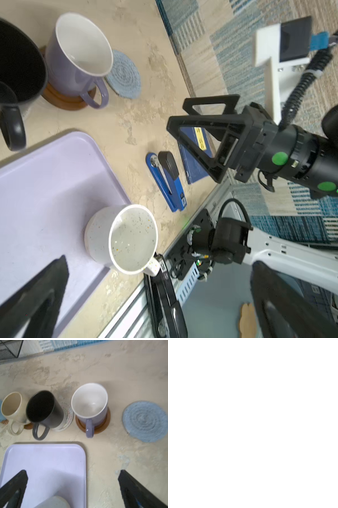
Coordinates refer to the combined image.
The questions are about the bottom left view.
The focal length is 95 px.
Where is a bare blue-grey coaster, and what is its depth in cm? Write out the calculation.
Position in the image: (146, 421)
Edges: (137, 438), (154, 402)
Span in pixels = √((154 - 137)² + (438 - 402)²) = 40 px
Actual span ≈ 10.9 cm
Distance from the camera = focal length · actual span / span in pixels = 95 · 10.9 / 40 = 25.9 cm
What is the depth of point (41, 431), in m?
0.358
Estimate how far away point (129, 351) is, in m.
0.347
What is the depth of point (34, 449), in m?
0.340
